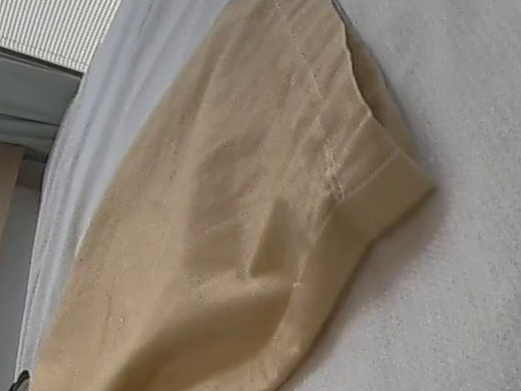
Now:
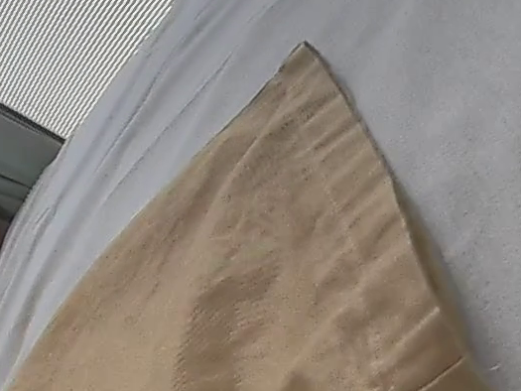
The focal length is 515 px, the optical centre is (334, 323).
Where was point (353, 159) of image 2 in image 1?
[317, 18]
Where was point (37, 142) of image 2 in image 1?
[57, 80]
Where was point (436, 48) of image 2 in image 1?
out of view
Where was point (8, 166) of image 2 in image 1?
[34, 109]
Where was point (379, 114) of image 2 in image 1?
out of view
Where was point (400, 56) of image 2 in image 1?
out of view
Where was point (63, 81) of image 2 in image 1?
[72, 17]
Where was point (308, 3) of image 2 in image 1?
out of view
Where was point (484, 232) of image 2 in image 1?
[420, 54]
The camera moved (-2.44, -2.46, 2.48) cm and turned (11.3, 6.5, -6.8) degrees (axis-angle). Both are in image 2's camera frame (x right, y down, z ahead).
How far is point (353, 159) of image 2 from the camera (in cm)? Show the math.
Match in image 1: (317, 18)
Lens distortion: too large to triangulate
Estimated depth: about 18.1 cm
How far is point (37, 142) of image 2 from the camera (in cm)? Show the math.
Match in image 1: (57, 80)
Lens distortion: too large to triangulate
Estimated depth: about 113.5 cm
